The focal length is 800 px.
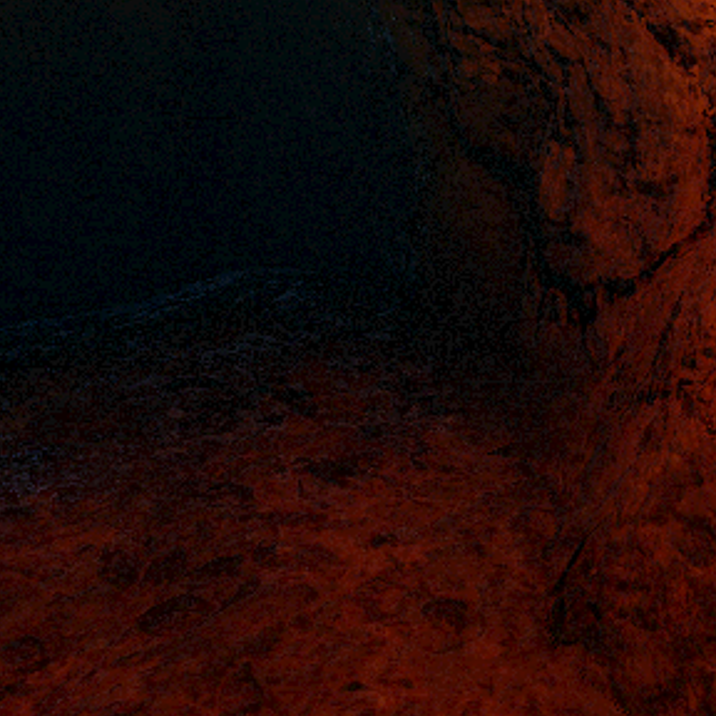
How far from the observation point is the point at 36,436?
3894 millimetres

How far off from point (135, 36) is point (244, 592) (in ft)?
14.2

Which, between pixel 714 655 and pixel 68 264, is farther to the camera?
pixel 68 264

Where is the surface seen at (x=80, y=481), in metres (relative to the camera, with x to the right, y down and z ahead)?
(-1.03, 0.44, 3.40)

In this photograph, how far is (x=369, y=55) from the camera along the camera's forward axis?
18.5 ft

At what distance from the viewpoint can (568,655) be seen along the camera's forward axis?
6.88 feet

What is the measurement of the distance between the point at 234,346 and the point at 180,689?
8.59 ft

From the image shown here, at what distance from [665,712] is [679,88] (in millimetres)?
2337

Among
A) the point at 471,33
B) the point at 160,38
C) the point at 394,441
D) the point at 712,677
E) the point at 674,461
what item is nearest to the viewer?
the point at 712,677

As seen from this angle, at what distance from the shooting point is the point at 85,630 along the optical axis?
261cm

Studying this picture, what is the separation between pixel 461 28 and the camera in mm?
4199

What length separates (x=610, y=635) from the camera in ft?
6.64

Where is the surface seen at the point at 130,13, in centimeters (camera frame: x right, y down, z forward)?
(-152, -237, 550)

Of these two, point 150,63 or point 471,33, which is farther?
point 150,63

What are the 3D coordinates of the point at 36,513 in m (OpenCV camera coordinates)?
(-1.10, 0.52, 3.15)

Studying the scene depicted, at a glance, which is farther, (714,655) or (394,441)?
(394,441)

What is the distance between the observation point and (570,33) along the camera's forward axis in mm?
3610

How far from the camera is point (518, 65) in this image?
4.13m

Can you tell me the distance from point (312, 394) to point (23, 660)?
1.78 m

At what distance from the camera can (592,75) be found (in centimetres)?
348

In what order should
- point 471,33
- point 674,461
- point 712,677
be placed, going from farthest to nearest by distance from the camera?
1. point 471,33
2. point 674,461
3. point 712,677

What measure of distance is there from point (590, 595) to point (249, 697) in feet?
2.91

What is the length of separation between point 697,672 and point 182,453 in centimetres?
233
